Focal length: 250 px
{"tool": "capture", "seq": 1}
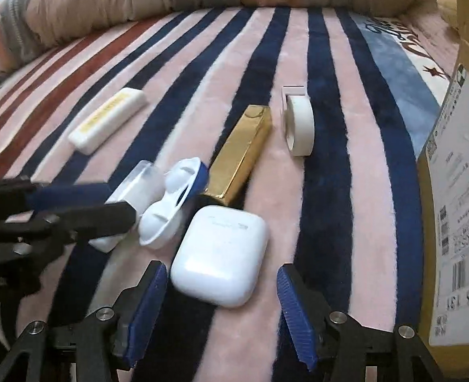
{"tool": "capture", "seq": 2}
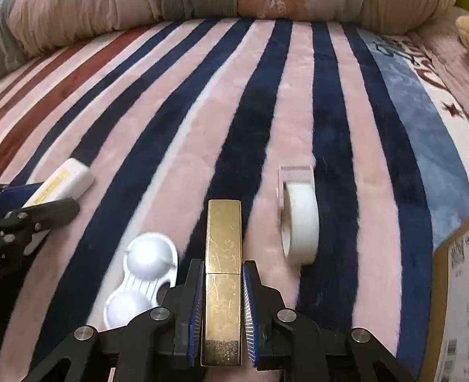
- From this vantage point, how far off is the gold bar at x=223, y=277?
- About 4.4 in.
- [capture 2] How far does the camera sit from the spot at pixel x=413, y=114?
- The depth is 8.0 in.
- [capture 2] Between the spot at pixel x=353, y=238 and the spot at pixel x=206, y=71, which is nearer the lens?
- The spot at pixel x=353, y=238, it seems.
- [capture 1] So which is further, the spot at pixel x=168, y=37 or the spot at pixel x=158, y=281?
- I think the spot at pixel x=168, y=37.
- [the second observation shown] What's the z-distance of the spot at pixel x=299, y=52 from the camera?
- The camera is 11.3 in from the spot at pixel x=299, y=52.
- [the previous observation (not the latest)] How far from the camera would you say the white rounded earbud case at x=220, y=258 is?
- The white rounded earbud case at x=220, y=258 sits about 4.5 in away.
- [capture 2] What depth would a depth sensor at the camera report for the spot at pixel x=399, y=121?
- Somewhere near 7.7 in.
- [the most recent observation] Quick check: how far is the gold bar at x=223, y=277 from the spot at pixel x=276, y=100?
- roughly 6.5 in
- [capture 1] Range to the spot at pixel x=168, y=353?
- About 3.9 in.
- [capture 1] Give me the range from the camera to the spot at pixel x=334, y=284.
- Roughly 4.5 in from the viewpoint.
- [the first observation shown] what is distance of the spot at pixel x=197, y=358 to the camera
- Its depth is about 3.9 in.
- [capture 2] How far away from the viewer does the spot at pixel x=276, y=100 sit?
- It's about 8.4 in away.
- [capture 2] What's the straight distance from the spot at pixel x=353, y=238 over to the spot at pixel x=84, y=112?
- Close to 11.1 in.
